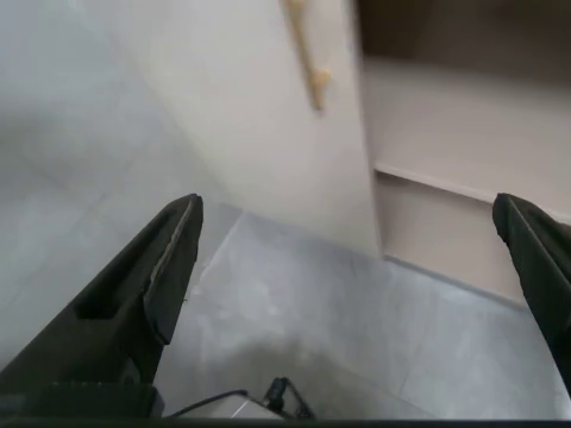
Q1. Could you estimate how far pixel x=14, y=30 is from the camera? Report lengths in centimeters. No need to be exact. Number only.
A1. 55

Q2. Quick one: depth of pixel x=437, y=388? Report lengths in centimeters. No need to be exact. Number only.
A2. 73

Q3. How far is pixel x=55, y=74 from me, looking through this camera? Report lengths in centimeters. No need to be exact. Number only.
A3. 61

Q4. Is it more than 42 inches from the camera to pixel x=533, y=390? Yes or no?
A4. no

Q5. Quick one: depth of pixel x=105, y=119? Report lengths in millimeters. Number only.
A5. 689

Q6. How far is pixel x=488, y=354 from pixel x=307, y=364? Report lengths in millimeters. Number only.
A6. 368

